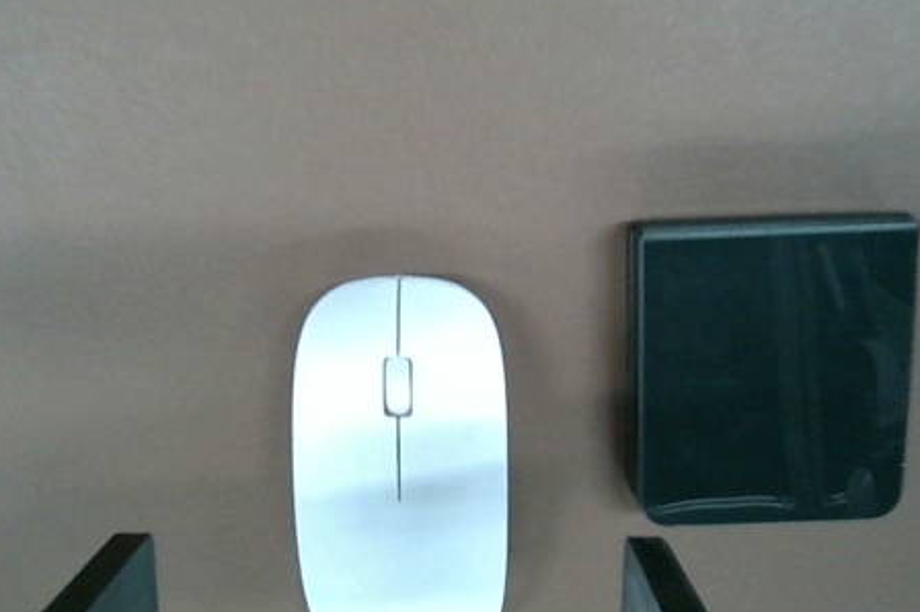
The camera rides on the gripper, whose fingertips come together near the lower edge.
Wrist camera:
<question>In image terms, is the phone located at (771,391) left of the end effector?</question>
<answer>no</answer>
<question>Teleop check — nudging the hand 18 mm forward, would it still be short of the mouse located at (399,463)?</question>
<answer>yes</answer>
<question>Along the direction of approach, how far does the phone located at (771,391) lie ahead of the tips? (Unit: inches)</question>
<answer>That'd be 2.0 in.</answer>
